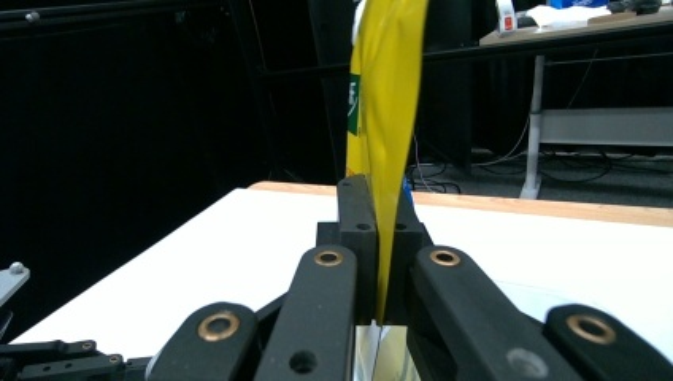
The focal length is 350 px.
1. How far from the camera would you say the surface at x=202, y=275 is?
~0.42 m
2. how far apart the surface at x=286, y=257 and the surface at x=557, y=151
~1.88 m
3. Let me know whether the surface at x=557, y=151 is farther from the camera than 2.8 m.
No
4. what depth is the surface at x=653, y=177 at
~1.54 m
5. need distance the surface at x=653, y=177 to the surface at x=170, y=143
~2.04 m
